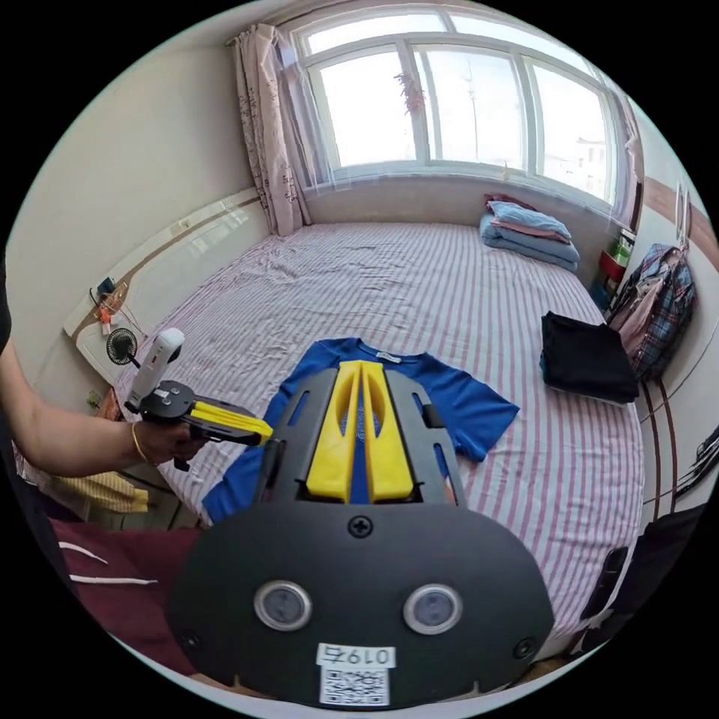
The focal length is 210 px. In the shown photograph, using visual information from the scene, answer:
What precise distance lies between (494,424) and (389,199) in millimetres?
1896

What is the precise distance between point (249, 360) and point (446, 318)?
0.788 metres

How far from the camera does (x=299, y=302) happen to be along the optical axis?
3.202 feet

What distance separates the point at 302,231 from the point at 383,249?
1.141 metres

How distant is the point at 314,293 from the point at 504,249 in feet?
3.856

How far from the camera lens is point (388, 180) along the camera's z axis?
4.442 feet

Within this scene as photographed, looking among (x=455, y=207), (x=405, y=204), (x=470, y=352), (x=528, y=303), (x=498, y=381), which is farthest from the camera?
(x=405, y=204)

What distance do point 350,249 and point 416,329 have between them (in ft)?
2.919

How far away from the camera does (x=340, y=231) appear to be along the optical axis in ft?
5.207

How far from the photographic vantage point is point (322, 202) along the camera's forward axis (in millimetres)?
1708

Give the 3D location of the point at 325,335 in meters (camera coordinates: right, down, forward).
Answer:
(-0.136, -0.112, 0.800)

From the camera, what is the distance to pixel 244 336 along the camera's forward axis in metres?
0.886

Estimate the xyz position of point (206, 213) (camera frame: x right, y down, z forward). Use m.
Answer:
(-1.338, -1.306, 1.227)

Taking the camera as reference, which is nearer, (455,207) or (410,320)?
(410,320)

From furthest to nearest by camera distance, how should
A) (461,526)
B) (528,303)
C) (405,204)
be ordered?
(405,204)
(528,303)
(461,526)

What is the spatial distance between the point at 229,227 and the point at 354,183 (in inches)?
47.72

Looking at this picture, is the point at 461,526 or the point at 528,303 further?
the point at 528,303

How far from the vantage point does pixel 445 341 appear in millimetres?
663

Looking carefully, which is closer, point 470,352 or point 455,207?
point 470,352

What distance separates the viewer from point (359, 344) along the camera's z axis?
2.346ft

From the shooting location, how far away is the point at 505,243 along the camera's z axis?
979 millimetres

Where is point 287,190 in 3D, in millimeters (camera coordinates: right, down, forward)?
(-703, -1655, 1524)

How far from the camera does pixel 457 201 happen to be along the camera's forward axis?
1279mm
